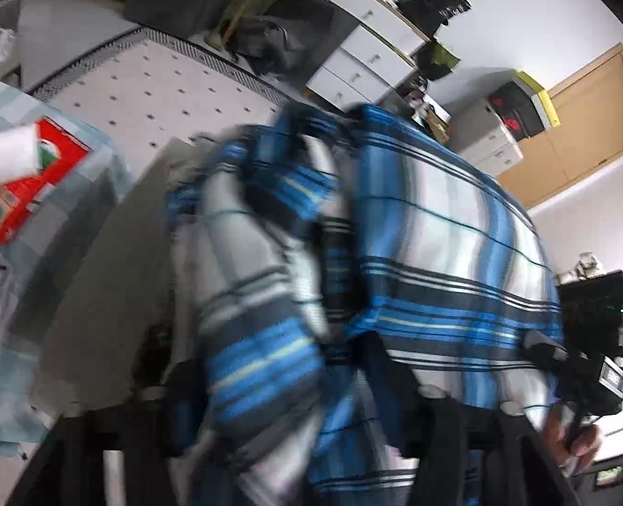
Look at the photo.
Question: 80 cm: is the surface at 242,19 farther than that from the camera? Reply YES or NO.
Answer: YES.

